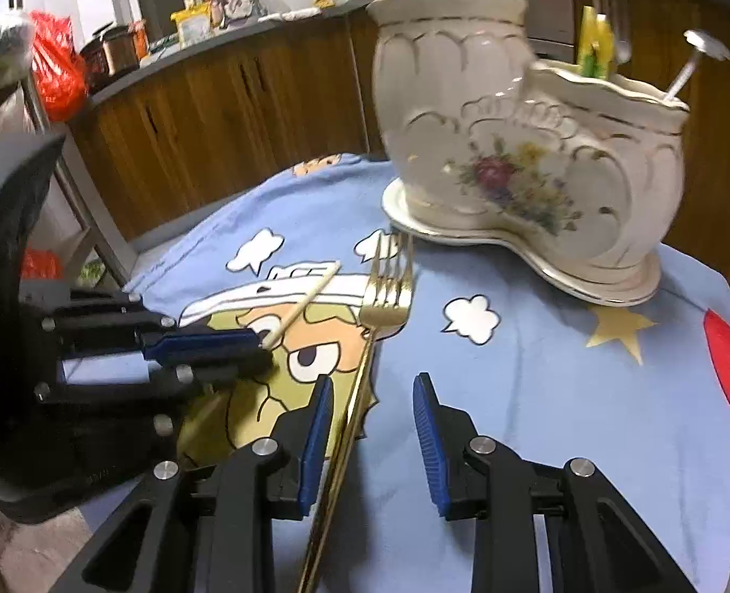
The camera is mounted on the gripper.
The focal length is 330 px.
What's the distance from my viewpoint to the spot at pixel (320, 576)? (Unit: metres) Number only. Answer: 0.088
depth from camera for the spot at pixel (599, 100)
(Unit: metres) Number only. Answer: 0.083
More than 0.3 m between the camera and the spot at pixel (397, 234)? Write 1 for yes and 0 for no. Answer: 0
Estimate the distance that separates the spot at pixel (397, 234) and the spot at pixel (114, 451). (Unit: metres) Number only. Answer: 0.199
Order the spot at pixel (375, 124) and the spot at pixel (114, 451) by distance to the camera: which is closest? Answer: spot at pixel (114, 451)
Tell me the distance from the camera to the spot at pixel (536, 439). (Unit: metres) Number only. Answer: 0.113
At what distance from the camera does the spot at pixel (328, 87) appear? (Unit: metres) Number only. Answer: 1.135
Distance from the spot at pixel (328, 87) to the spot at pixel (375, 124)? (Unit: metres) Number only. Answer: 0.251
